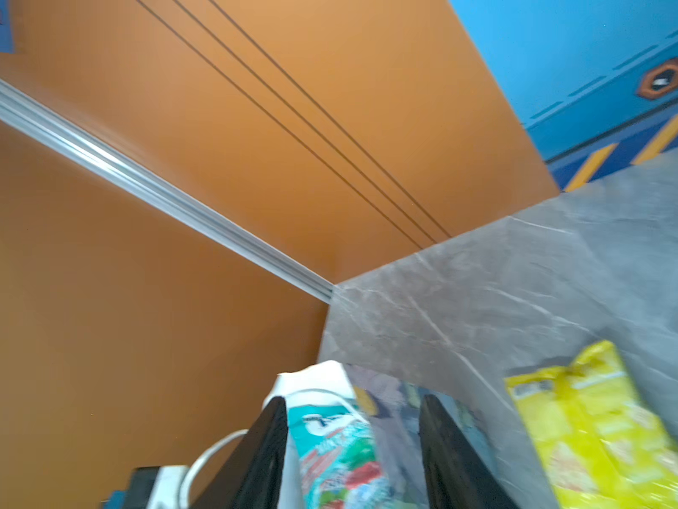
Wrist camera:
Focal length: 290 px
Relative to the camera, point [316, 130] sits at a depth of 46.3 cm.
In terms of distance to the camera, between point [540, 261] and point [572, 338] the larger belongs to point [540, 261].
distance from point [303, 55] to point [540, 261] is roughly 44.6 cm
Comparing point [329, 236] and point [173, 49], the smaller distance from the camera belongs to point [173, 49].
